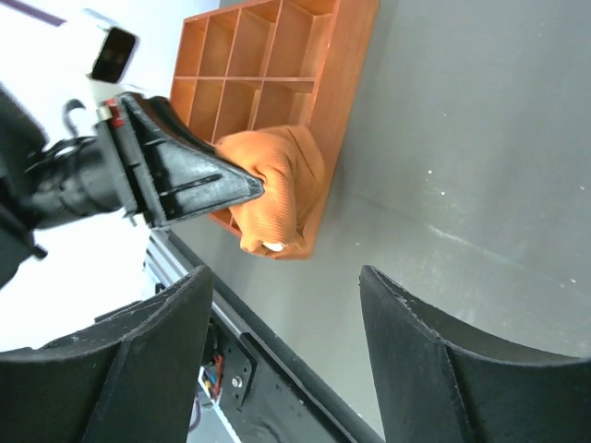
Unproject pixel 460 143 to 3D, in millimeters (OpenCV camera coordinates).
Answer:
(125, -61, 273)

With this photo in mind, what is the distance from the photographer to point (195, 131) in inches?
20.44

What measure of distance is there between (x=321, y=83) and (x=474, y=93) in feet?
0.41

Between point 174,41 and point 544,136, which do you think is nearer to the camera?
point 544,136

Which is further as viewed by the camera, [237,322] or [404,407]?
[237,322]

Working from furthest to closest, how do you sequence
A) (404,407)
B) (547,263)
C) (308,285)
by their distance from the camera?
(308,285)
(547,263)
(404,407)

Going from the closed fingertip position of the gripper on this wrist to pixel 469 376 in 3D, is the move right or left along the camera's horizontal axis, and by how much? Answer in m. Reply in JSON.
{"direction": "right", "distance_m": 0.032}

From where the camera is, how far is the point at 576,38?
22.2cm

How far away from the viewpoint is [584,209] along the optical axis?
0.703 ft

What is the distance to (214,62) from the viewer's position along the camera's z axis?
0.50 metres

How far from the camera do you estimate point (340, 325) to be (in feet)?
1.15

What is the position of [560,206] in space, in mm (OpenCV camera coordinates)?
(166, -11, 224)

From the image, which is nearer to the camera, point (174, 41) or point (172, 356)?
point (172, 356)

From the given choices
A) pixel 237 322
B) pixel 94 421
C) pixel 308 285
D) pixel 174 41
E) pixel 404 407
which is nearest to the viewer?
pixel 94 421

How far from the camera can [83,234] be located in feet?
2.17

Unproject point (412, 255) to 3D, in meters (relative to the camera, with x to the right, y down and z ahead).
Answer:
(0.096, 0.025, 0.298)

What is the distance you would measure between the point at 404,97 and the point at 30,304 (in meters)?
0.71

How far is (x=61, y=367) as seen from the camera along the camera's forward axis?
0.164ft

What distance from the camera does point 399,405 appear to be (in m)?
0.10

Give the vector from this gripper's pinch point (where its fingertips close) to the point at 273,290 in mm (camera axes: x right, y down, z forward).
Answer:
(-22, 58, 280)

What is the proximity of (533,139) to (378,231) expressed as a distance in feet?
0.45

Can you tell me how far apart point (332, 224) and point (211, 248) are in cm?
24.6

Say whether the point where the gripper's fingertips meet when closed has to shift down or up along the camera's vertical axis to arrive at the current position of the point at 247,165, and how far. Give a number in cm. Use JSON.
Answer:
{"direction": "up", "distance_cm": 6.4}

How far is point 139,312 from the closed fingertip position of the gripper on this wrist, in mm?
66

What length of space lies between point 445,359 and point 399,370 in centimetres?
3.1

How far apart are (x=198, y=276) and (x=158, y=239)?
61.7 centimetres

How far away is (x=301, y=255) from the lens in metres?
0.38
